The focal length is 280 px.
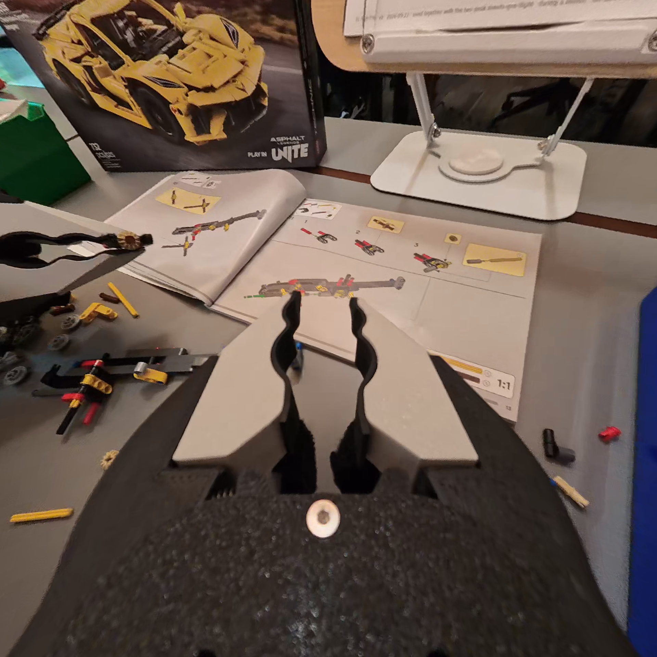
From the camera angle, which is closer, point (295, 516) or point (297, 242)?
point (295, 516)

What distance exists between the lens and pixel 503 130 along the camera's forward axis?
1.700m

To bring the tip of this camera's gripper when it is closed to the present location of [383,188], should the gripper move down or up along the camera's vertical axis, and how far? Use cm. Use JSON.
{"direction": "up", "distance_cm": 16.1}

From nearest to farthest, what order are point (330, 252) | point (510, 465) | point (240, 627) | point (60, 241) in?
1. point (240, 627)
2. point (510, 465)
3. point (60, 241)
4. point (330, 252)

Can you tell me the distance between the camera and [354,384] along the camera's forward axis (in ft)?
0.685

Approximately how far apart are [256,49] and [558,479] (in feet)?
1.555

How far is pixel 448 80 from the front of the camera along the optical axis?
7.488 ft

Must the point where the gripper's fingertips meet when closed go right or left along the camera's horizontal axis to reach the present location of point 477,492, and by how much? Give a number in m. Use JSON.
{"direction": "right", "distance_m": 0.032}

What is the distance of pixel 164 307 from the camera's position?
281mm

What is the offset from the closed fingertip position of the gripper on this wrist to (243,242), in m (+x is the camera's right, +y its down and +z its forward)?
(-0.090, -0.076, 0.141)

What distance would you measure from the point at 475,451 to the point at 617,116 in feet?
6.642

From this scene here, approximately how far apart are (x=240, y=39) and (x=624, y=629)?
54.1cm

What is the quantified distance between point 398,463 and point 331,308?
0.623ft

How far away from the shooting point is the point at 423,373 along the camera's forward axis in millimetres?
87

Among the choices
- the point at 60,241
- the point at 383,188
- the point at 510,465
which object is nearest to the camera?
the point at 510,465

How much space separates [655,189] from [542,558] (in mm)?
428

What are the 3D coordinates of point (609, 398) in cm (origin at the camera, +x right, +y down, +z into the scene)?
(18.4, 4.6, 18.1)

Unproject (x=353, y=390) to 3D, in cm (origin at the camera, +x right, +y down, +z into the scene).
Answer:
(1.9, 4.6, 20.6)

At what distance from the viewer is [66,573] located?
0.152 ft

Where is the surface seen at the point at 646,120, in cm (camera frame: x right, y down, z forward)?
(174.9, -114.4, 151.4)

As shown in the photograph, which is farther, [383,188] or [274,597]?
[383,188]

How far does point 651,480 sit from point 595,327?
0.111 m

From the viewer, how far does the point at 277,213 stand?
12.40 inches

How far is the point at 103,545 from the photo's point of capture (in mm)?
49

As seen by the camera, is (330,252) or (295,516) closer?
(295,516)

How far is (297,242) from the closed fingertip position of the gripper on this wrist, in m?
0.175

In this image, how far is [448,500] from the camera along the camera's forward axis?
56 millimetres
